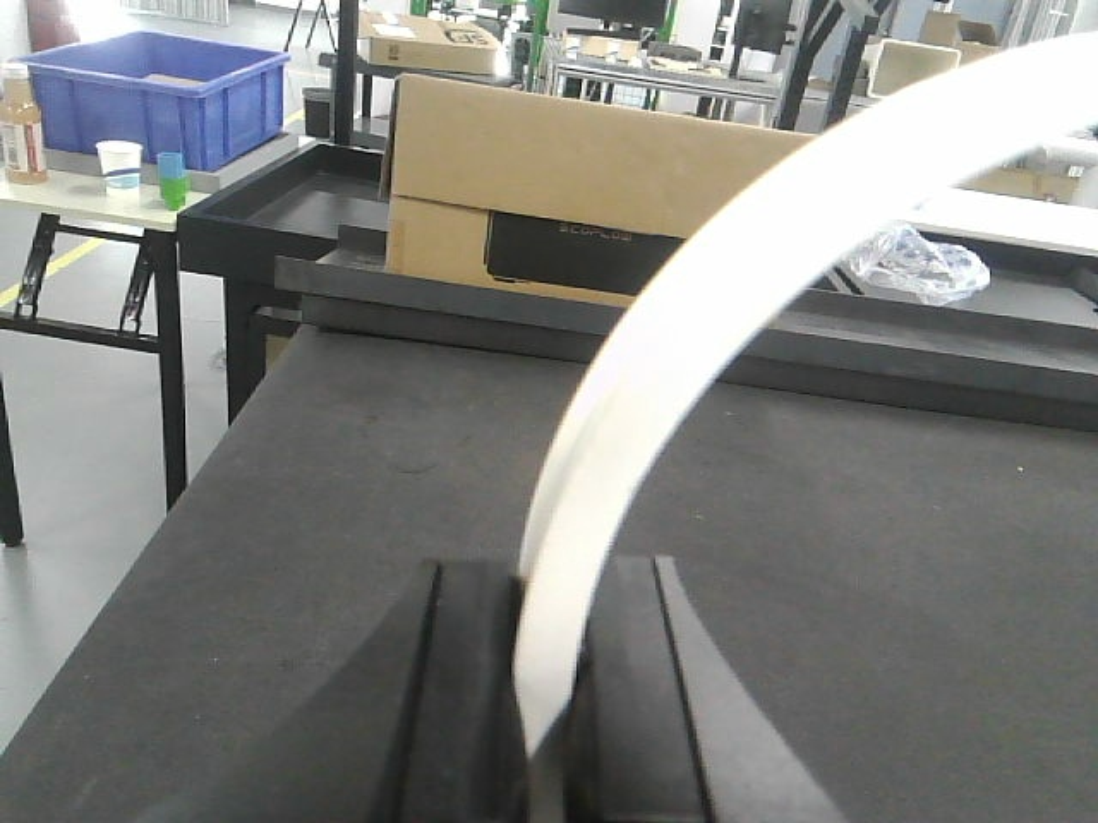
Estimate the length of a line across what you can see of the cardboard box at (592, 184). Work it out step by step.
Physical size ~ 20.8 cm
Edges: (576, 297), (605, 105)
Size in the image = sqrt((605 - 576)**2 + (297 - 105)**2) = 194 px
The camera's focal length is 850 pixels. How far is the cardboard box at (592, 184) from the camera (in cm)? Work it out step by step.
Distance = focal length * physical size / size in the image = 850 * 20.8 / 194 = 91.1 cm
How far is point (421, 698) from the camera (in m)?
0.079
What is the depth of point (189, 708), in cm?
50.2
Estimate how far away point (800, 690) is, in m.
0.581
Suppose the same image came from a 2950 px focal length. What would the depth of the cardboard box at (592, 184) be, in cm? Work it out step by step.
Distance = focal length * physical size / size in the image = 2950 * 20.8 / 194 = 316.3 cm
